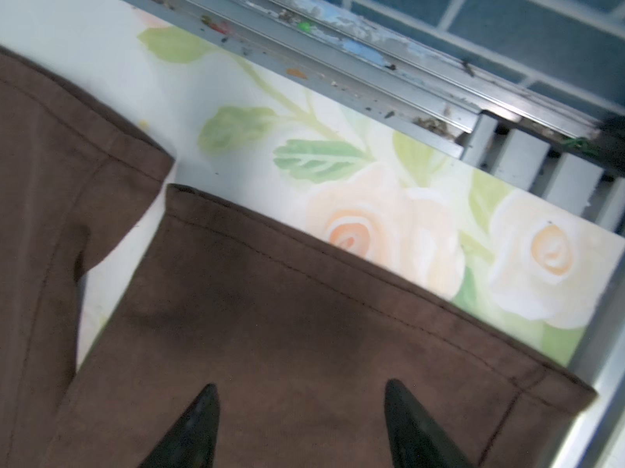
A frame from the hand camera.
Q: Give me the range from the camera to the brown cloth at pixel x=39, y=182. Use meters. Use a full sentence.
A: From the lens, the brown cloth at pixel x=39, y=182 is about 0.146 meters away.
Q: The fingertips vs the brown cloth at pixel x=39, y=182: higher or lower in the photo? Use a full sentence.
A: The fingertips are lower in the photo.
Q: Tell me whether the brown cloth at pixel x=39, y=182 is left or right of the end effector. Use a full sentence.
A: To reach the brown cloth at pixel x=39, y=182, the hand has to go left.
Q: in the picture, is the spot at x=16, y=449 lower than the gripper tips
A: Yes.
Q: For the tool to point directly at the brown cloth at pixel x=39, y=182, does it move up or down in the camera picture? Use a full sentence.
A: Judging by the wrist camera, the tool tip reaches alignment with the brown cloth at pixel x=39, y=182 by moving up.
